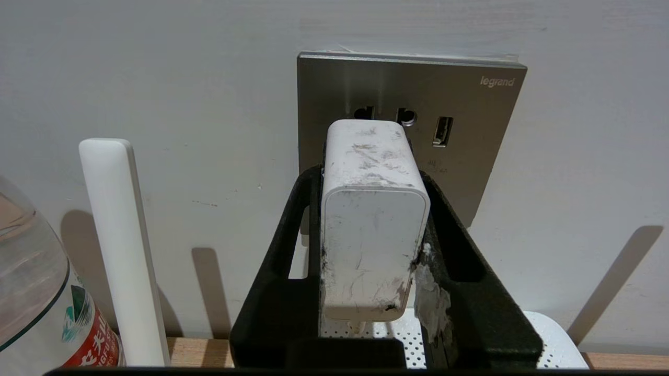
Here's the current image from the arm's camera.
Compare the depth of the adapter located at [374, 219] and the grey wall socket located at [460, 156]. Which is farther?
grey wall socket
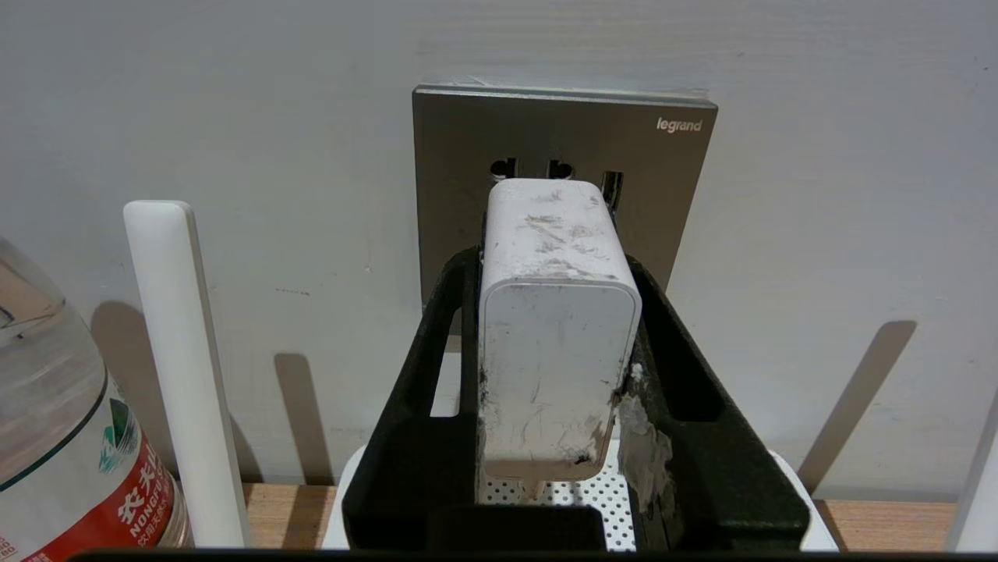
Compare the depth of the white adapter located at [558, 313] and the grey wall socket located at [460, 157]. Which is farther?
grey wall socket
